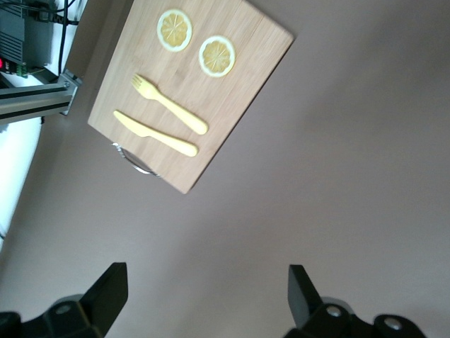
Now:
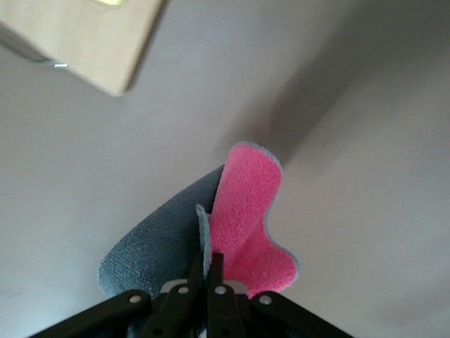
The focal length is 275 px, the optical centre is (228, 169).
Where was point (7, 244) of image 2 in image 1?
[96, 266]
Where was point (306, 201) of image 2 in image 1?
[287, 262]
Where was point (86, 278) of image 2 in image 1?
[141, 296]
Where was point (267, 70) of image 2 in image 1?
[265, 190]
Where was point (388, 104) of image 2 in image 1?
[330, 214]
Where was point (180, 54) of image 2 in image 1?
[220, 177]
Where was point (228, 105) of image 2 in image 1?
[243, 204]
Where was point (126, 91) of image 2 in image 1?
[189, 190]
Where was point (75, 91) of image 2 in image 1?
[162, 187]
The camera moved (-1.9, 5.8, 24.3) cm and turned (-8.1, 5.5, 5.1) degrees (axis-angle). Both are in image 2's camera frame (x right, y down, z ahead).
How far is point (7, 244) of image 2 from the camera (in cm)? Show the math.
Match in image 1: (96, 266)
Lens distortion: small
Without the rotation = (96, 266) rotated by (8.1, -5.5, -5.1) degrees = (76, 240)
Parallax in x = 76 - 7 = 69 px
Pixels from centre = 76 - 228 = -152 px
Depth = (focal length * move right - pixels from centre * move ahead) / parallax = (275 * (-1.9) - (-152) * 24.3) / 69 = (-522.5 - (-3693.6)) / 69 = 3171.1 / 69 = 46.0 cm
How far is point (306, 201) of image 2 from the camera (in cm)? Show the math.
Match in image 1: (287, 262)
Lens distortion: small
Without the rotation = (287, 262) rotated by (8.1, -5.5, -5.1) degrees = (264, 215)
Parallax in x = 264 - 306 = -42 px
Pixels from centre = 264 - 228 = 36 px
Depth = (focal length * move right - pixels from centre * move ahead) / parallax = (275 * (-1.9) - 36 * 24.3) / (-42) = (-522.5 - 874.8) / (-42) = -1397.3 / (-42) = 33.3 cm
